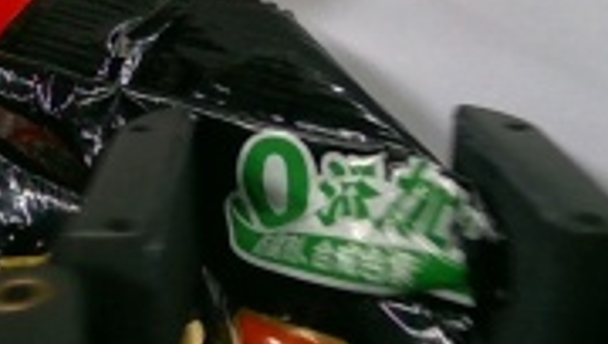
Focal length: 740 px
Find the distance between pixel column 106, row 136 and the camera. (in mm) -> 91 mm
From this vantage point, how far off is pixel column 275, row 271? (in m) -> 0.082 m
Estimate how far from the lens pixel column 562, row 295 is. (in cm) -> 7.2 cm
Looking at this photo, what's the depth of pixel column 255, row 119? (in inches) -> 3.4 in
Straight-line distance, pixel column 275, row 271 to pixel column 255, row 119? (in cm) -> 1.7 cm
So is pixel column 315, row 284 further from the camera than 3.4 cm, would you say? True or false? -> True
